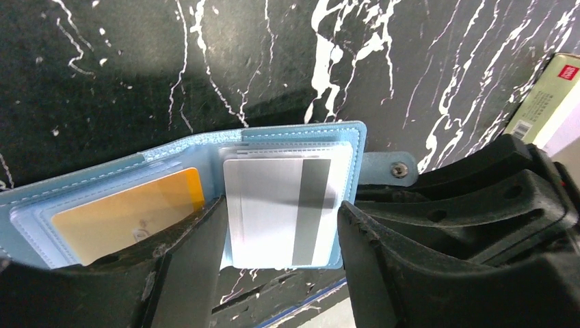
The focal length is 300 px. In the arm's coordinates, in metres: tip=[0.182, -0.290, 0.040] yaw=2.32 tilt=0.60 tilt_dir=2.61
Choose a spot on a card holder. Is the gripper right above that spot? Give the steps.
Card holder: at (31, 204)
Where the gripper would land: (279, 202)
Offset right in the picture ≈ -0.090 m
Offset up in the picture ≈ 0.034 m
Picture right, in the arm's axes = (cos(yaw), sin(yaw)) = (cos(2.32), sin(2.32)) = (-0.681, 0.732)
Picture up, in the arm's axes = (-sin(yaw), cos(yaw)) = (-0.732, -0.681)
Move = offset right * picture right + offset up * picture up = -0.090 * (-0.681, 0.732) + 0.034 * (-0.732, -0.681) = (0.036, -0.089) m
Target = tip + move = (0.182, -0.290) + (0.036, -0.089) = (0.218, -0.379) m
Length of the move = sqrt(0.036^2 + (-0.089)^2) = 0.096 m
Lined up (within 0.02 m)? 0.096 >= 0.02, so no
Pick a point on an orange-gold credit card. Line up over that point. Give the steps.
Orange-gold credit card: at (103, 225)
Where the gripper would land: (279, 202)
Offset right in the picture ≈ -0.073 m
Offset up in the picture ≈ 0.016 m (as if seen from straight overhead; perspective puts the point's pixel below the landing spot)
Picture right, in the arm's axes = (cos(yaw), sin(yaw)) = (cos(2.32), sin(2.32)) = (-0.681, 0.732)
Picture up, in the arm's axes = (-sin(yaw), cos(yaw)) = (-0.732, -0.681)
Move = offset right * picture right + offset up * picture up = -0.073 * (-0.681, 0.732) + 0.016 * (-0.732, -0.681) = (0.038, -0.064) m
Target = tip + move = (0.182, -0.290) + (0.038, -0.064) = (0.220, -0.354) m
Length of the move = sqrt(0.038^2 + (-0.064)^2) = 0.074 m
Lined up before the move (within 0.02 m)? 0.074 >= 0.02, so no
